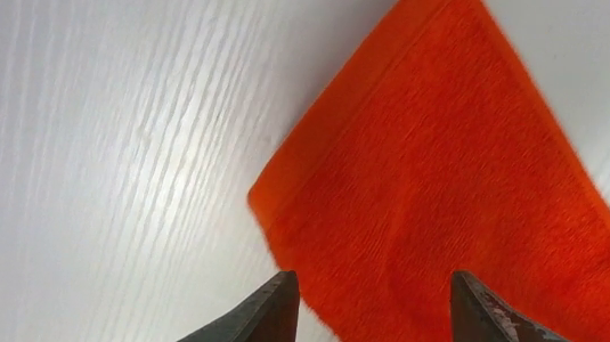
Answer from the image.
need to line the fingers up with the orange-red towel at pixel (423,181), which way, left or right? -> right
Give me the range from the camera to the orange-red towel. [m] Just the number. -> 0.22
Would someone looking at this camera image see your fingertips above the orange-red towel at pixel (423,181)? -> no
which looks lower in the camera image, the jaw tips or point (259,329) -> point (259,329)
